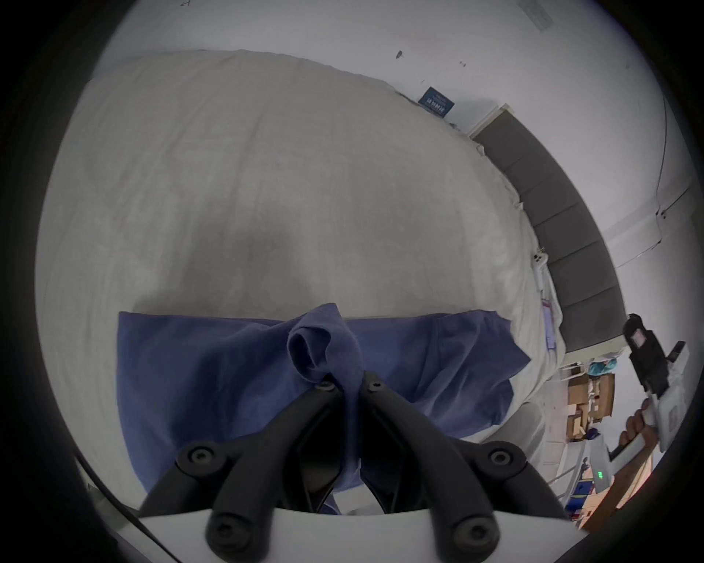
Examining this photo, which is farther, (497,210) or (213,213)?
(497,210)

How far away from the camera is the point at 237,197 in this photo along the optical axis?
176 mm

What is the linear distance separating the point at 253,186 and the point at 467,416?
35.3cm

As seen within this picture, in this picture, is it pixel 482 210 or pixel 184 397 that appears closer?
pixel 184 397

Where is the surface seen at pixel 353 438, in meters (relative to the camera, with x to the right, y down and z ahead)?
(0.000, 0.076, 0.083)

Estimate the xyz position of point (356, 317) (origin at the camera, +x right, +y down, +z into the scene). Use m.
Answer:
(0.004, 0.034, 0.196)

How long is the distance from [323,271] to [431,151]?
447mm

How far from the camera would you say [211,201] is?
162 mm

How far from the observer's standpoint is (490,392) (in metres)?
0.20

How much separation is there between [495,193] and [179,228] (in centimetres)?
78.0

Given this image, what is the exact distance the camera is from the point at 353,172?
0.857 feet

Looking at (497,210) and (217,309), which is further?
(497,210)

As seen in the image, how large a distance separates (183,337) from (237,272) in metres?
0.07

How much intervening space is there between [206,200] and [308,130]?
0.19 meters

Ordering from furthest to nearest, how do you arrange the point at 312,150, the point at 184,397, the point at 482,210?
1. the point at 482,210
2. the point at 312,150
3. the point at 184,397

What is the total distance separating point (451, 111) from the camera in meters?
0.77

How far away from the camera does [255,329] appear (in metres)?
0.13

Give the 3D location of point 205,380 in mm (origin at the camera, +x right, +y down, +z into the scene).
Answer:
(-101, 67, 108)

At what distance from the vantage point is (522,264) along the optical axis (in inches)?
18.15

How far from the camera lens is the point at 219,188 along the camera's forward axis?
169mm

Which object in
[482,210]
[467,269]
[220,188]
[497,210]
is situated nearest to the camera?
[220,188]

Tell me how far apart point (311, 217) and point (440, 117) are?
111.6 centimetres

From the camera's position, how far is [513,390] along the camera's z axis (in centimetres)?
29.5
